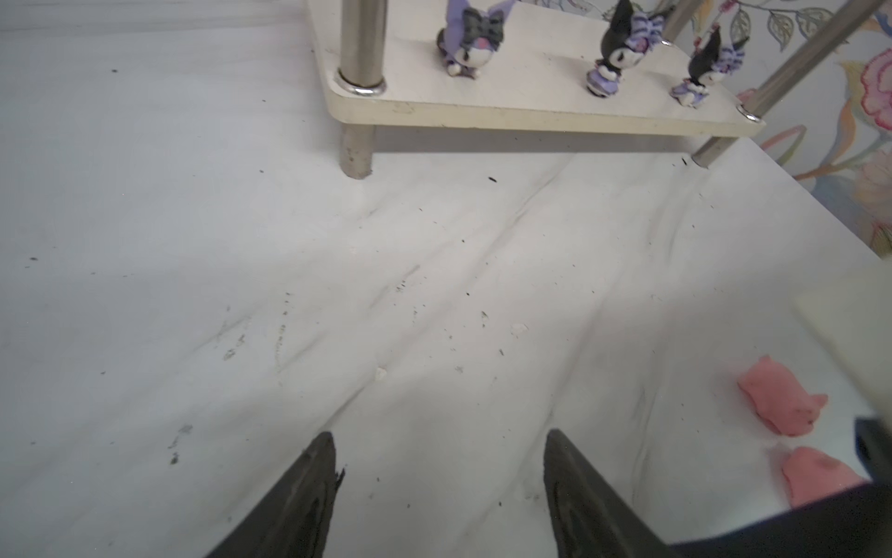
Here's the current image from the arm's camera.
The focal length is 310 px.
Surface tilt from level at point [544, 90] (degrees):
1
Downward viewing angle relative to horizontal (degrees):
54
